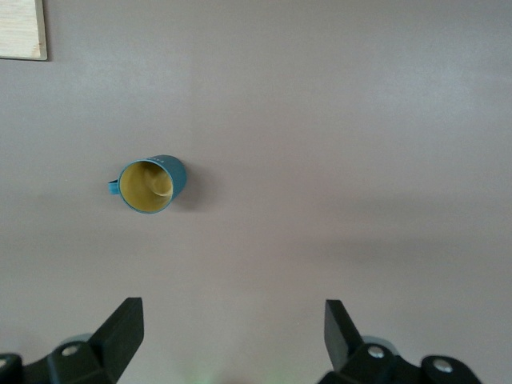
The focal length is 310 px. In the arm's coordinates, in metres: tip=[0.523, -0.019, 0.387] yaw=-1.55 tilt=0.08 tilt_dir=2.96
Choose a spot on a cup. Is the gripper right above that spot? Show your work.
Cup: pixel (150, 182)
Going straight down, the gripper lands at: (253, 183)
Error right in the image: about -0.182 m
Error up in the image: about 0.005 m
Image right, in the arm's axes = (cos(yaw), sin(yaw)) = (cos(-1.55), sin(-1.55)) = (0.021, -1.000)
Image up, in the arm's axes = (-sin(yaw), cos(yaw)) = (1.000, 0.021)
Move = error right * image right + error up * image up = -0.182 * (0.021, -1.000) + 0.005 * (1.000, 0.021) = (0.001, 0.182) m
Target = tip + move = (0.523, -0.019) + (0.001, 0.182) = (0.524, 0.163) m
Distance to move = sqrt(0.001^2 + 0.182^2) = 0.182 m
Lined up (within 0.02 m)? 0.182 >= 0.02, so no
